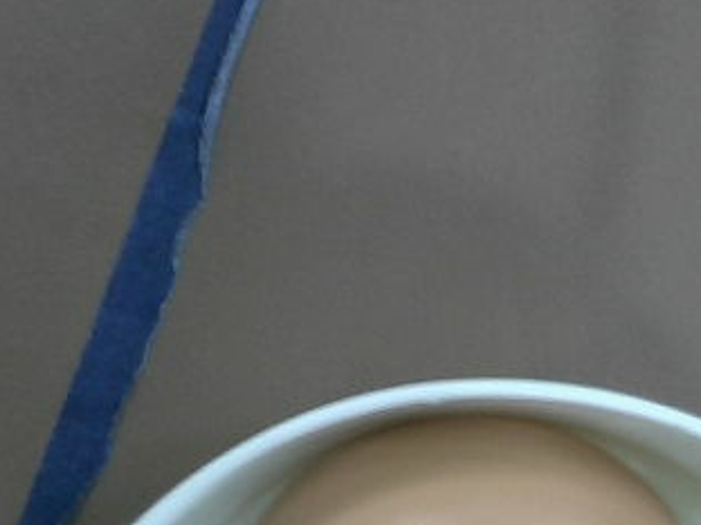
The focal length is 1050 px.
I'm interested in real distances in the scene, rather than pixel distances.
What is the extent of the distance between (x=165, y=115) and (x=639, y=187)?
78 millimetres

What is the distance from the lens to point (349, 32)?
0.168 metres

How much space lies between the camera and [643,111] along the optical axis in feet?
0.546

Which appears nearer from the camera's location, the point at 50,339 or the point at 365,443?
the point at 365,443

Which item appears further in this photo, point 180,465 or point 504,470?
point 180,465

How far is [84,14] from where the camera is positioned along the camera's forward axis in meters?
0.170

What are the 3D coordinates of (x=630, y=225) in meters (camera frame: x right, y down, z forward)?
(0.045, -0.006, 0.167)

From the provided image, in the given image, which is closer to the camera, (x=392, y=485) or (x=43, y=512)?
(x=392, y=485)

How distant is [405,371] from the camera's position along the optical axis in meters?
0.169

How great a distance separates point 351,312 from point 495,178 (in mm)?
32

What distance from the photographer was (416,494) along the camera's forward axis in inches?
5.14

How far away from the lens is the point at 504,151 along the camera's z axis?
16.8cm

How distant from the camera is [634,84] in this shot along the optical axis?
167mm

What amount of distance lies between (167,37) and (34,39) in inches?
0.87

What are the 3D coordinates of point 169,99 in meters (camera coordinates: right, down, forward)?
(-0.030, -0.027, 0.170)

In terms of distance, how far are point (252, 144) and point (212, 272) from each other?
0.072ft

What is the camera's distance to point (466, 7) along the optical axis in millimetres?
167

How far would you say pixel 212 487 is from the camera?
0.449 feet

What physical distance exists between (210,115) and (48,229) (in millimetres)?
32

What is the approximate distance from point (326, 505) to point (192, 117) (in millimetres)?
69

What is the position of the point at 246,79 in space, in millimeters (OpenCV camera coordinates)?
(-17, -30, 169)
